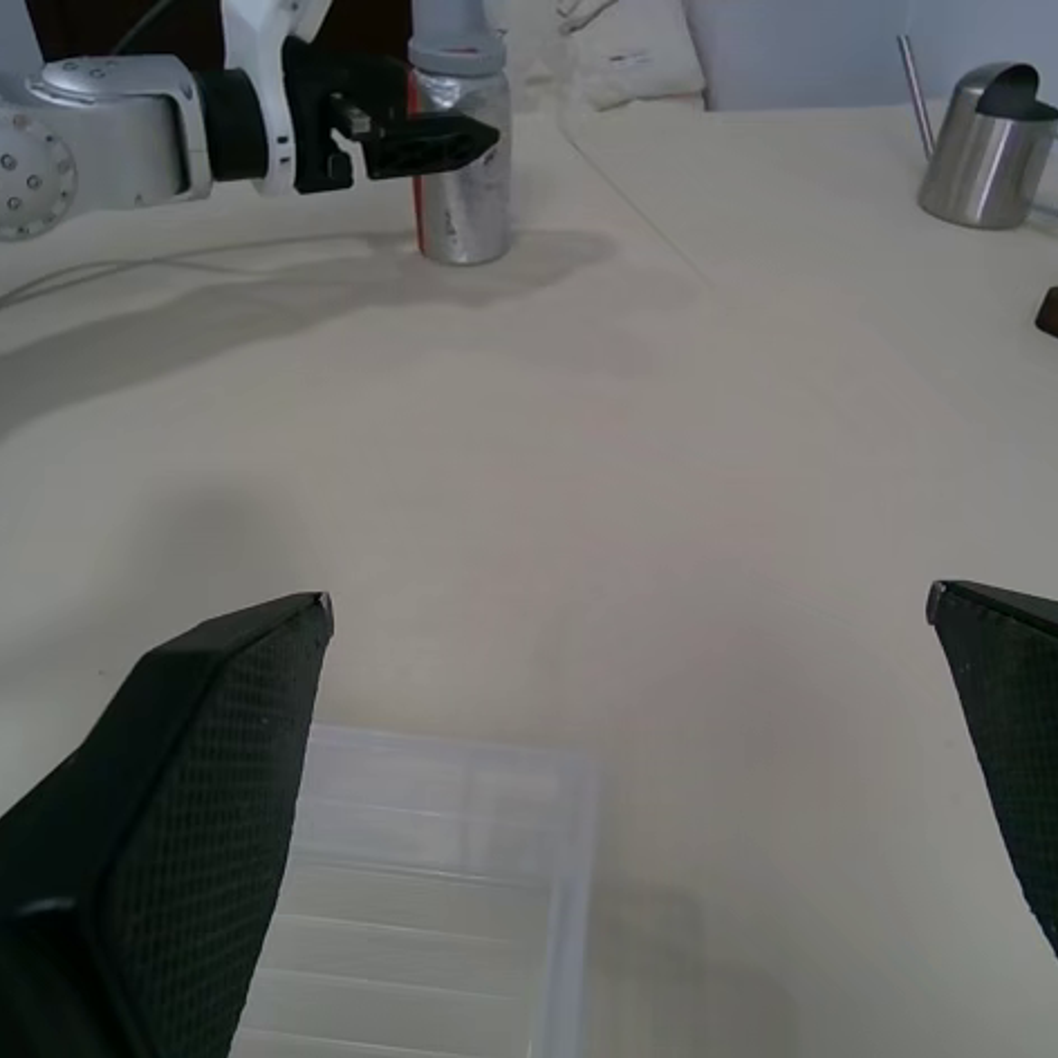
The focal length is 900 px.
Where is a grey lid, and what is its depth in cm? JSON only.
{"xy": [456, 43], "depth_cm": 45.1}
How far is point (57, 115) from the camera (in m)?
0.353
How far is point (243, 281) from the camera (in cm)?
47.7
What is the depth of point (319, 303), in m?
0.462
